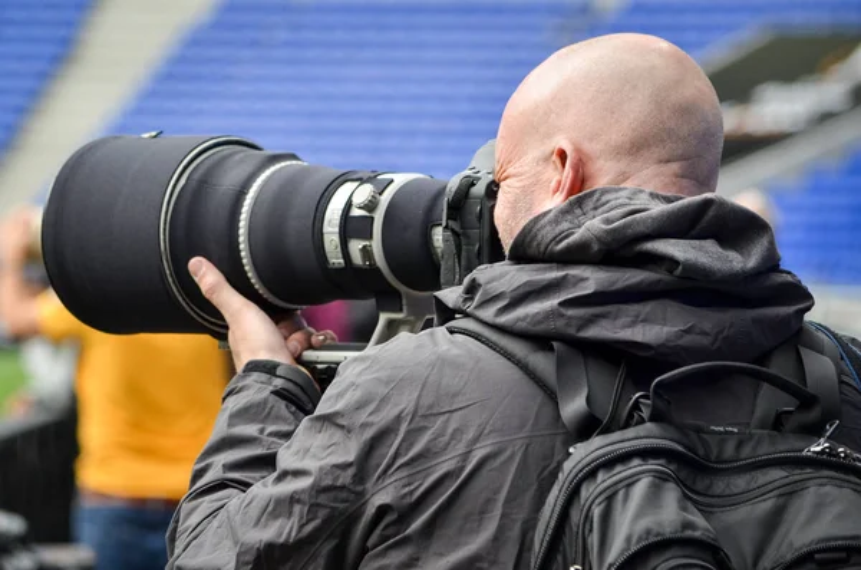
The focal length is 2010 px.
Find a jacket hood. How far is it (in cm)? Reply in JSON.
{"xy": [640, 279], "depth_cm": 146.9}
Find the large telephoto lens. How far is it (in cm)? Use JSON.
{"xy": [228, 226], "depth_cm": 185.9}
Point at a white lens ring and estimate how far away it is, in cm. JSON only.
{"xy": [247, 234], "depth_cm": 184.7}
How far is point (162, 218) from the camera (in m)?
1.847
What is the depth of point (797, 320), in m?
1.509
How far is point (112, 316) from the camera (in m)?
1.899
